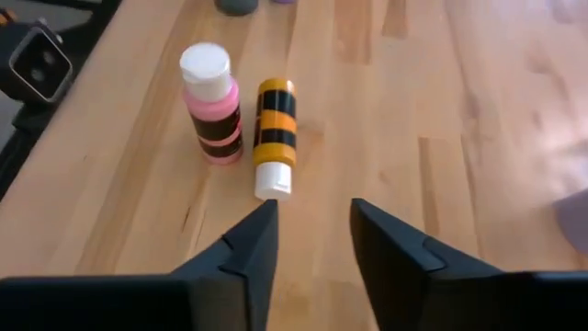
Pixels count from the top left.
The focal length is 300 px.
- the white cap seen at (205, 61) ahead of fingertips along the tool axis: 7.9 centimetres
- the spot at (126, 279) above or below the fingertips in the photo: Below
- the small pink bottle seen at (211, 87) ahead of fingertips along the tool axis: 7.8 centimetres
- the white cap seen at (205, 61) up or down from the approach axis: Up
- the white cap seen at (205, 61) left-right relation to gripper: Left
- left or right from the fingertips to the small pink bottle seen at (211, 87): Left
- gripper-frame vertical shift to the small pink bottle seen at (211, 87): Up by 3.6 centimetres
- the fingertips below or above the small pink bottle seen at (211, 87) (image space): Below
